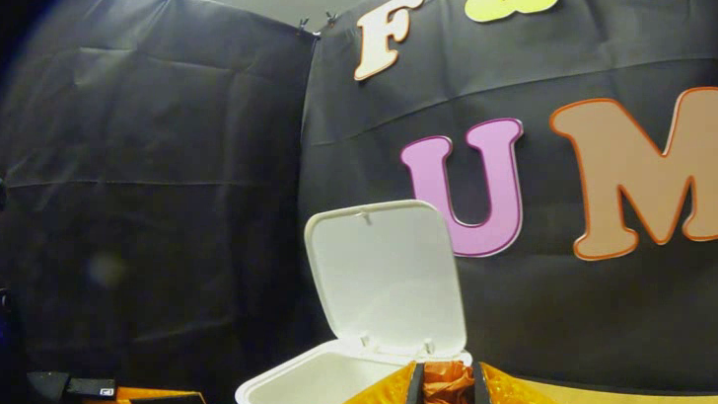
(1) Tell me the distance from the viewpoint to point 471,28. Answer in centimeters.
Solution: 67.6 cm
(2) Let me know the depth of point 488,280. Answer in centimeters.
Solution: 64.7 cm
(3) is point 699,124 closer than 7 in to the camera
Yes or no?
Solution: no
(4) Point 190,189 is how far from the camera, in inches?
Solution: 37.7 in
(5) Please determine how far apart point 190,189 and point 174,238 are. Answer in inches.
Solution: 7.1 in
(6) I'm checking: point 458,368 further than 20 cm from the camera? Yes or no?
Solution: no
